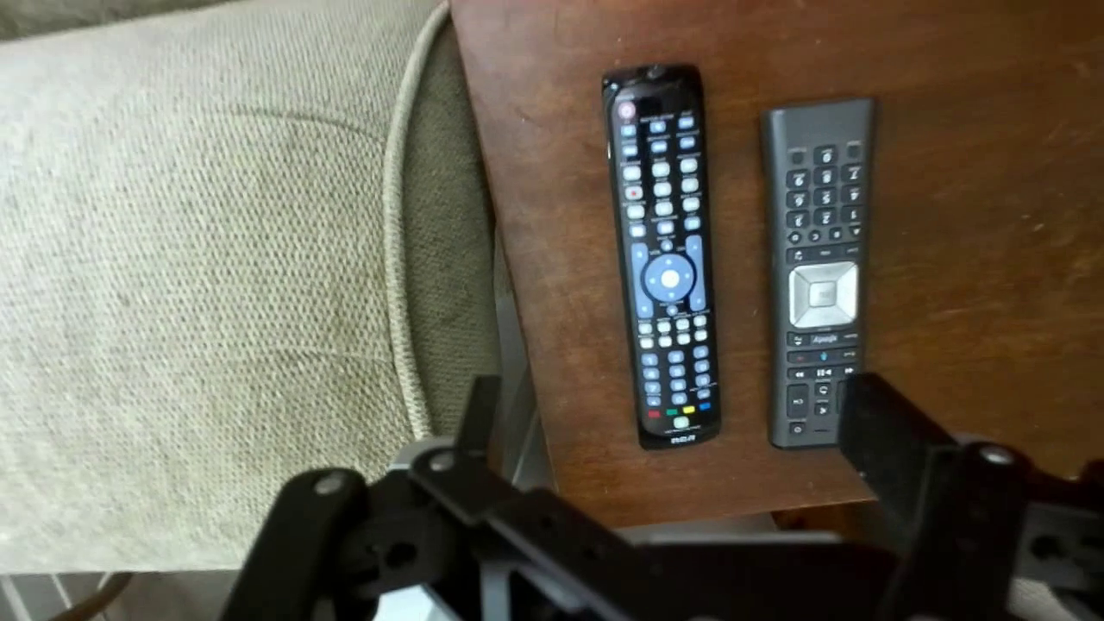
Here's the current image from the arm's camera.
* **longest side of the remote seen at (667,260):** 20.6 cm
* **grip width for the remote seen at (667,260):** 4.6 cm
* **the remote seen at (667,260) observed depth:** 32.6 cm
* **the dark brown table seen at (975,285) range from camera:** 34.3 cm
